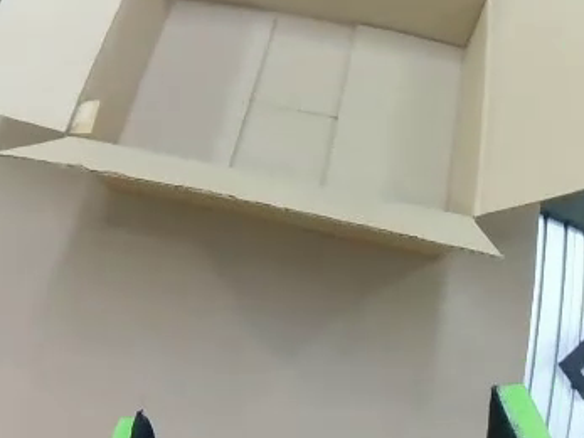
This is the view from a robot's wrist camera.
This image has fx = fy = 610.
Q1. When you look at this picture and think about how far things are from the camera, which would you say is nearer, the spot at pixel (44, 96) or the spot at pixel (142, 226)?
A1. The spot at pixel (44, 96).

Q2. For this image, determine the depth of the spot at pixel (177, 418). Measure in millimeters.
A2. Roughly 522 millimeters.

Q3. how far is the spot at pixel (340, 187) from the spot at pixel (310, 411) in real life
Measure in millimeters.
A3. Roughly 216 millimeters.

